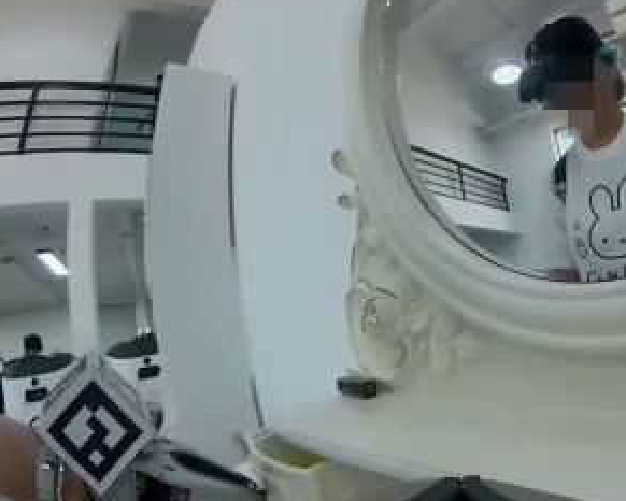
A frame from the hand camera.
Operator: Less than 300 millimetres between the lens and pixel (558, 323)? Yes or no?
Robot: Yes
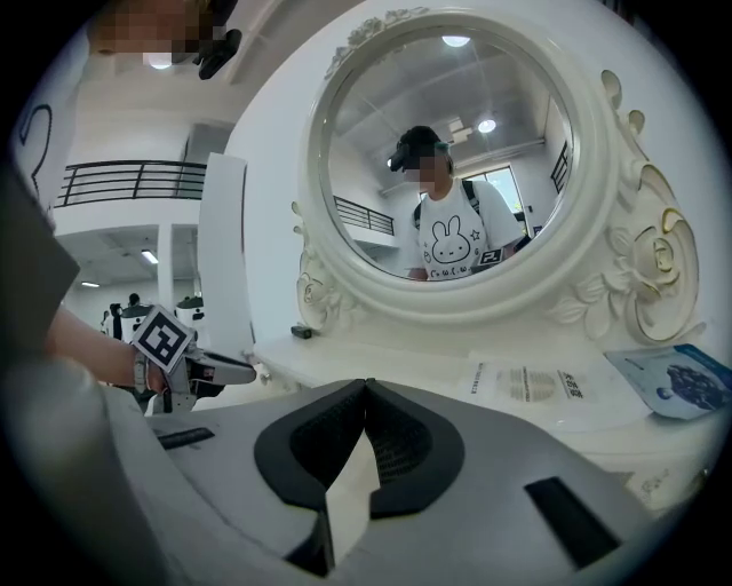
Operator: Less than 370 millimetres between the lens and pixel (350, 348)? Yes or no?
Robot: Yes
